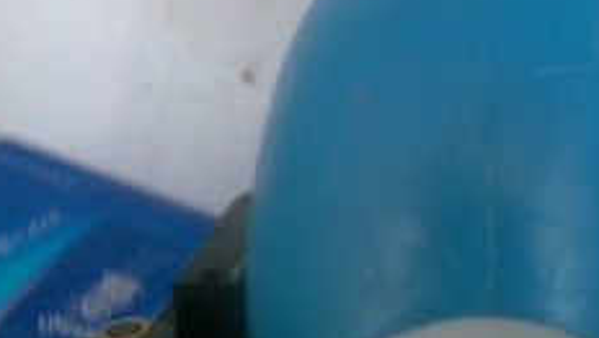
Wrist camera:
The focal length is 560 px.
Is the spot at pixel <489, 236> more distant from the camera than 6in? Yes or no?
No

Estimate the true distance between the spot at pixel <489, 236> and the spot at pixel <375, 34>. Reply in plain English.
Straight-line distance, the spot at pixel <489, 236> to the spot at pixel <375, 34>: 1.2in.

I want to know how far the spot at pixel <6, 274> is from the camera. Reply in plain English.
The picture puts the spot at pixel <6, 274> at a depth of 9.5in.

